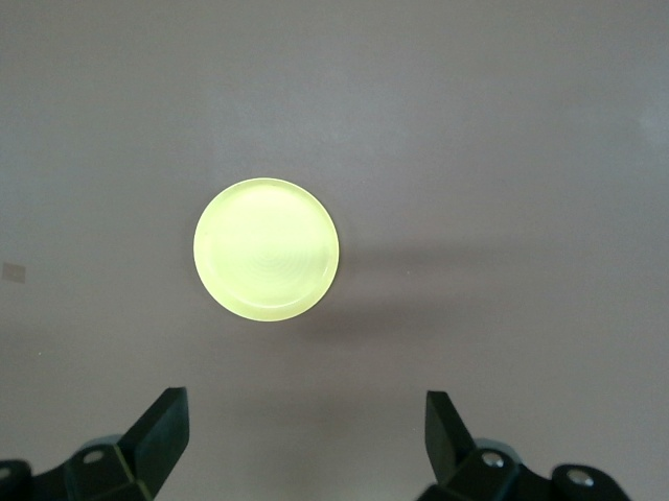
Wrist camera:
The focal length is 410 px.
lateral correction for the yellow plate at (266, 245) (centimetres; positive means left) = 8.0
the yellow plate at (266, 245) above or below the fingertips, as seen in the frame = above
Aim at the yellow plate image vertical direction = up
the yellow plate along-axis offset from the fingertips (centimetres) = 37.8
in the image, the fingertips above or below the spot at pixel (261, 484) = above
